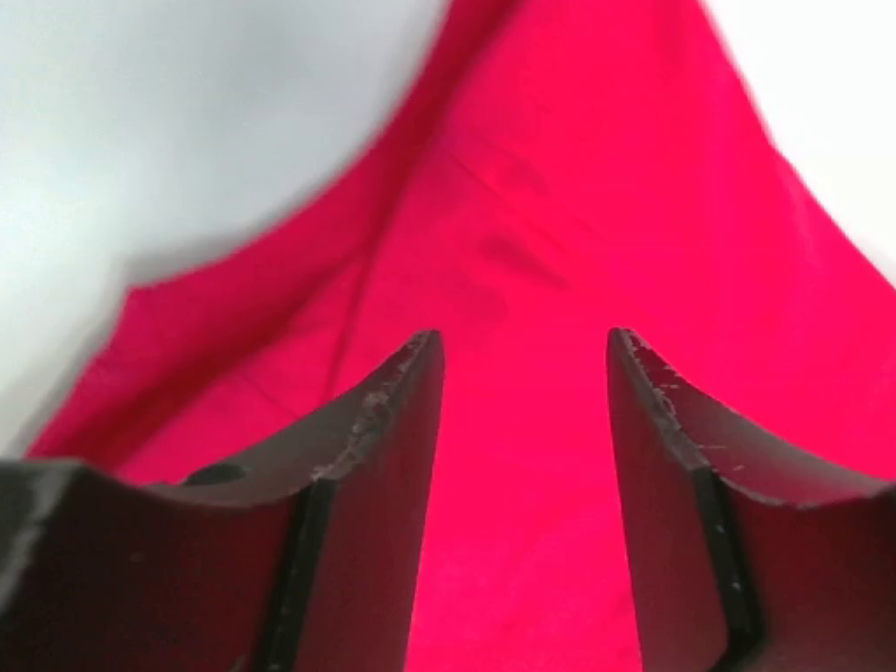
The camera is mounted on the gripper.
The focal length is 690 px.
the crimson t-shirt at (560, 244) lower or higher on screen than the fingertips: higher
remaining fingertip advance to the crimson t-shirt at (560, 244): 6.1 centimeters
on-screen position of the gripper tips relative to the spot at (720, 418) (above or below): above
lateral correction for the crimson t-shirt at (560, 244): right
